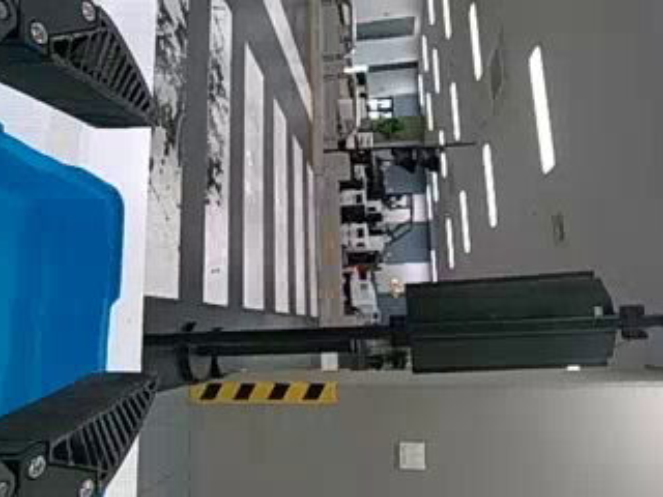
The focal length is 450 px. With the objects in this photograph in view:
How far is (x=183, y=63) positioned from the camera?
2.578 meters

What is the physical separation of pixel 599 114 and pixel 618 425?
2195mm

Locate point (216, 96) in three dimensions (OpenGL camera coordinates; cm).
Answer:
(-79.9, 105.6, -308.5)

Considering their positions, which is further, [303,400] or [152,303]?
[303,400]

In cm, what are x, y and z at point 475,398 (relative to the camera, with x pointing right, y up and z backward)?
(70.7, -74.1, -223.0)

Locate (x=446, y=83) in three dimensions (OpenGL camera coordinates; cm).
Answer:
(177.4, 255.6, -698.2)

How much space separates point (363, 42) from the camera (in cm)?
739.8

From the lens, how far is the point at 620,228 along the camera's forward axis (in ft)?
9.934

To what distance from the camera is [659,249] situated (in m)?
2.638

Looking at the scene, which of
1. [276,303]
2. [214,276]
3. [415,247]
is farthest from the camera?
[415,247]

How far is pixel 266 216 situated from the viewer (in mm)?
4184

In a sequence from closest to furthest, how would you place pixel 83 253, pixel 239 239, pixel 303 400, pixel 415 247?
pixel 83 253, pixel 303 400, pixel 239 239, pixel 415 247

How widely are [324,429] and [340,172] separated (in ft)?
18.752

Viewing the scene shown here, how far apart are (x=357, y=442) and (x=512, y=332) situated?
1.105 m

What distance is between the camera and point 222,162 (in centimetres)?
313.5

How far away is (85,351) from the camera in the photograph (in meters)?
0.445

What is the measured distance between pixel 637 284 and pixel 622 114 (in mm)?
1118

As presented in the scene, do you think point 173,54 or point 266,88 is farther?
point 266,88

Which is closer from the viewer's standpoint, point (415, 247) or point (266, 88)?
point (266, 88)

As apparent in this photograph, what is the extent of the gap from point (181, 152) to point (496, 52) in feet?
14.102

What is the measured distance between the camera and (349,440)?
2.295 m

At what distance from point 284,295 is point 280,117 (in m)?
1.978

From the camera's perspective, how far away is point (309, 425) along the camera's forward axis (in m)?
2.339
